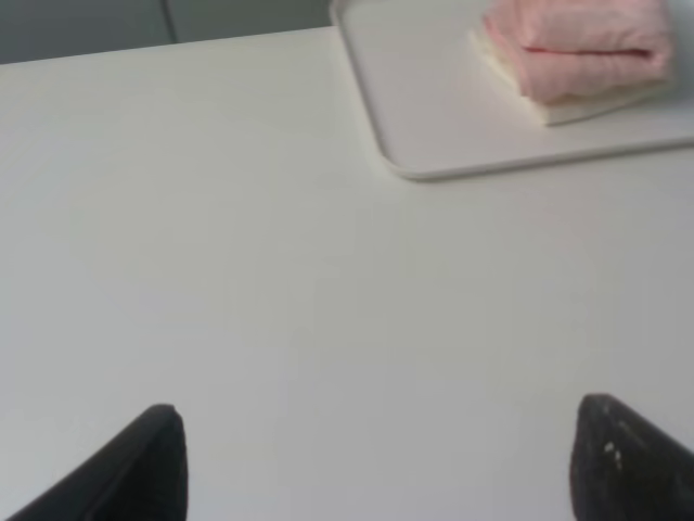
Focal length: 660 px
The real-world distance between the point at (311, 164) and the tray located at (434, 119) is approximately 4.8 in.
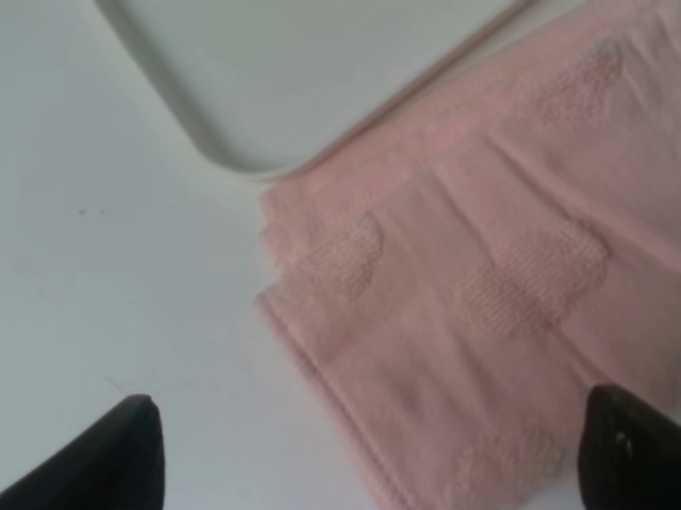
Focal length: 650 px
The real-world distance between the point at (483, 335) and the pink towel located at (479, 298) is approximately 0.5 in.
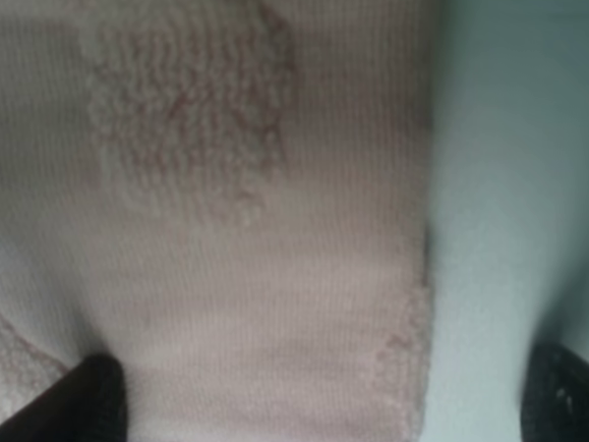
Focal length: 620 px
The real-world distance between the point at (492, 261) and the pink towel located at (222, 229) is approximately 1.7 in.
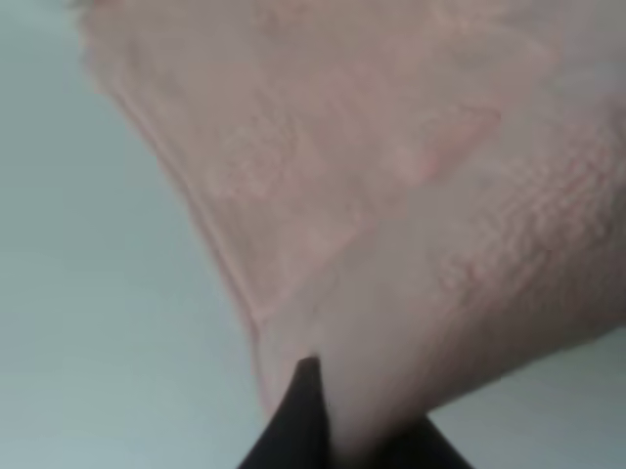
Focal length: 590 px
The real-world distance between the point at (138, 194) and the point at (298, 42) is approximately 3.1 in.
